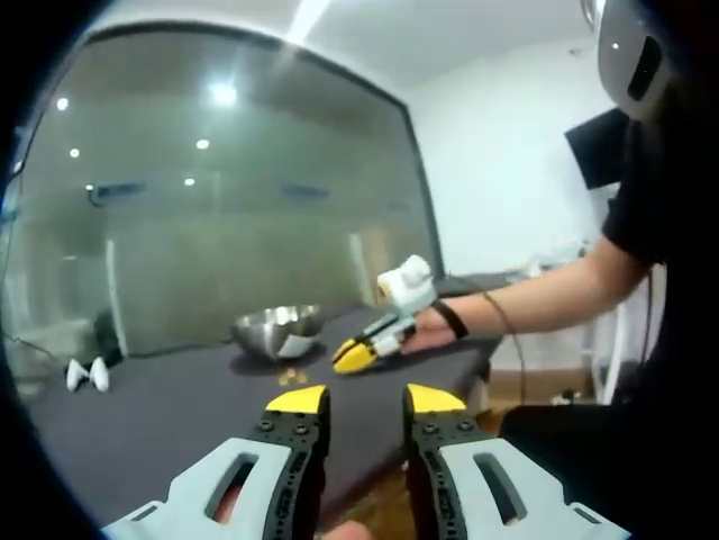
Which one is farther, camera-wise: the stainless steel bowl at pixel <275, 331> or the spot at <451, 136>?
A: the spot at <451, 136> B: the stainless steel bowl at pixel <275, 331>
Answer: A
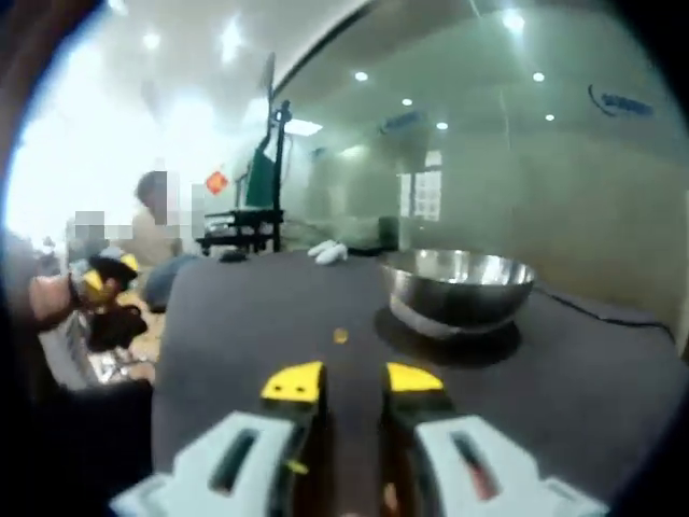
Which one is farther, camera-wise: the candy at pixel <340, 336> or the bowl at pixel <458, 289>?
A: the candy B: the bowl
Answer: A
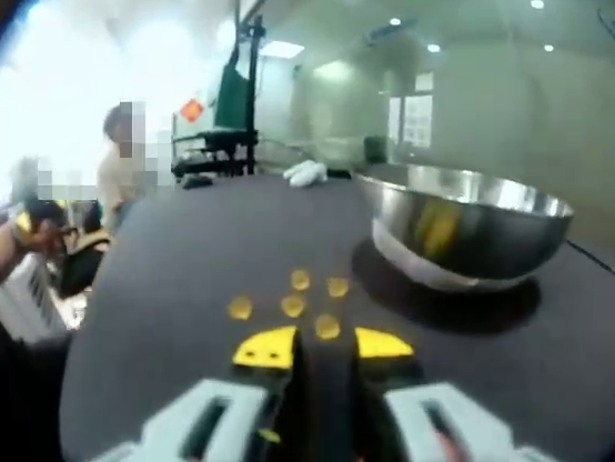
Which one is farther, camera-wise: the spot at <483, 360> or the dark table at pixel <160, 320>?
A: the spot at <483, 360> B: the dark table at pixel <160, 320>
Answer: B
